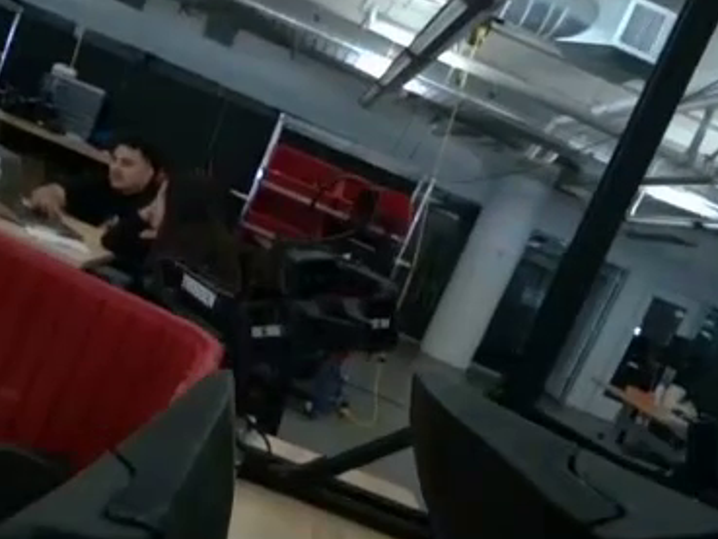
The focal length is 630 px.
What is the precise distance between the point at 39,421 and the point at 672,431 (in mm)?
5988

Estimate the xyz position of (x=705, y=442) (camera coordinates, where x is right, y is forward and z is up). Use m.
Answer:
(2.734, 5.382, -1.393)

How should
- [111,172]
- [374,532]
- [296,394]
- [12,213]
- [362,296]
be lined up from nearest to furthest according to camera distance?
[362,296] → [374,532] → [12,213] → [111,172] → [296,394]

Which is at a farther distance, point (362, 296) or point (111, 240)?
point (111, 240)

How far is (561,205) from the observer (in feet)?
19.70

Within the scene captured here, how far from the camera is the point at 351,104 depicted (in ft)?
17.27

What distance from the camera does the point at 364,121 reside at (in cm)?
532.3

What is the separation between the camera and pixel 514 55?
16.154ft

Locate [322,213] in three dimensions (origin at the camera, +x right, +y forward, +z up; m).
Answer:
(-0.294, 4.764, 0.420)

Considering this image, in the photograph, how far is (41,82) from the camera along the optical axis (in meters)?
4.36

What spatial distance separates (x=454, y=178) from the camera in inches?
226.03

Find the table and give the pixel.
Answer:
(61, 242)

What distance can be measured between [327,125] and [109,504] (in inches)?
208.50

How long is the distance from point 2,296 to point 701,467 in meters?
5.91

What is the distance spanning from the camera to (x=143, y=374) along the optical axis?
24.02 inches

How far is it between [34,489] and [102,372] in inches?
6.55

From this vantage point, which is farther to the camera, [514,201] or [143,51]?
[514,201]

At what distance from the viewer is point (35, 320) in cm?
59.0
